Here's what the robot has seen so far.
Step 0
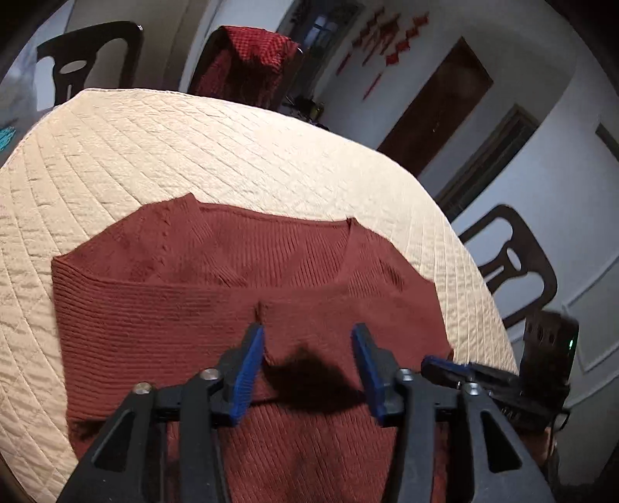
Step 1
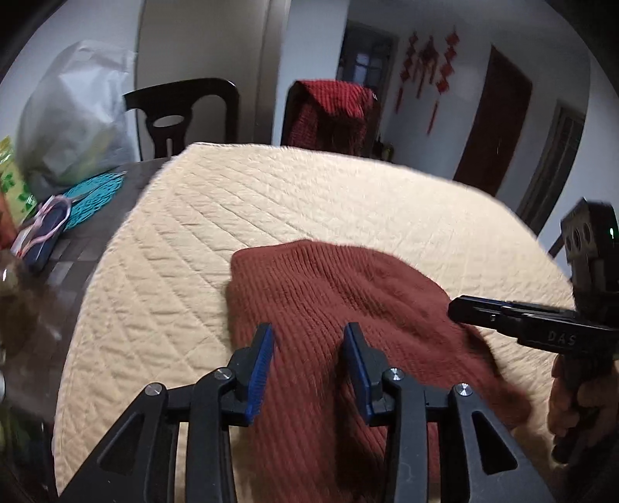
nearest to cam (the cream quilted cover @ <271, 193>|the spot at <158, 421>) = spot at <158, 421>
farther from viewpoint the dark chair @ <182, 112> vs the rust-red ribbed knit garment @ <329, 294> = dark chair
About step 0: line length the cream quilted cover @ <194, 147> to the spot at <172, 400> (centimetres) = 28.9
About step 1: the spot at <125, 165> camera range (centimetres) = 38.9
